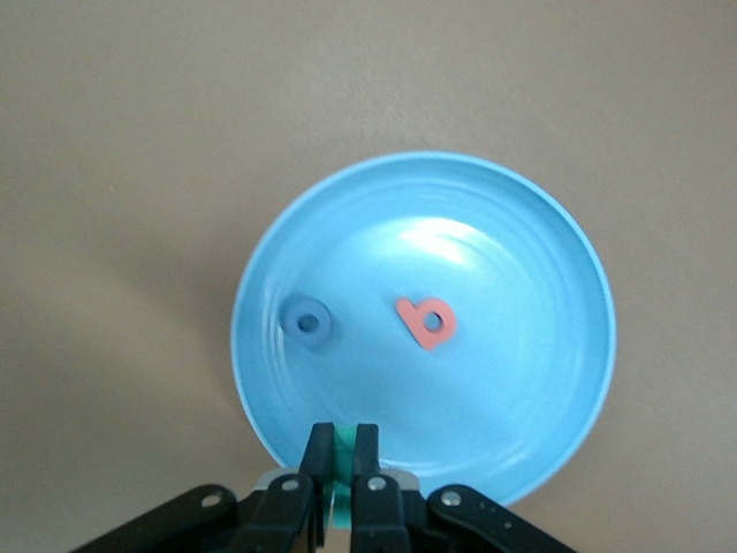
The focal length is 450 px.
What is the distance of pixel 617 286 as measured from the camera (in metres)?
0.252

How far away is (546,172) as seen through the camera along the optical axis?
24.3 centimetres

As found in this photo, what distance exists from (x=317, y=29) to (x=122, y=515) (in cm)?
30.2

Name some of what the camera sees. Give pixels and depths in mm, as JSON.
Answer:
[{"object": "blue plate", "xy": [553, 393], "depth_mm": 251}]

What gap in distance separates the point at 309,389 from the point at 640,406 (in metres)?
0.195

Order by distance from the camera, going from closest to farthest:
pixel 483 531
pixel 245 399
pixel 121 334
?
pixel 483 531 < pixel 245 399 < pixel 121 334

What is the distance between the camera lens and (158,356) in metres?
0.255

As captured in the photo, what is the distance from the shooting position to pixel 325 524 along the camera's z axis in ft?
0.448

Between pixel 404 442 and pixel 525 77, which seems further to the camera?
pixel 404 442

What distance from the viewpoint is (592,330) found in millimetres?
238

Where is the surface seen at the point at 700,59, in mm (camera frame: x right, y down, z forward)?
(174, -118, 235)

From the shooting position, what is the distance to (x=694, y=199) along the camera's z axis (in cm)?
24.5

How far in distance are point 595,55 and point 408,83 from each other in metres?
0.101

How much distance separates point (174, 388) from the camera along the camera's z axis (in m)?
0.257

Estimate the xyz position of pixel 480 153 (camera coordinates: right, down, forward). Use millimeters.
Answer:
(59, -69, 242)

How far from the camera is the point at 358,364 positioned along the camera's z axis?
9.89 inches

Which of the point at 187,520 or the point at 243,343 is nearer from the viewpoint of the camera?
the point at 187,520

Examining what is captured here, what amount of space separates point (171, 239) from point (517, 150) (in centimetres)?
19.6
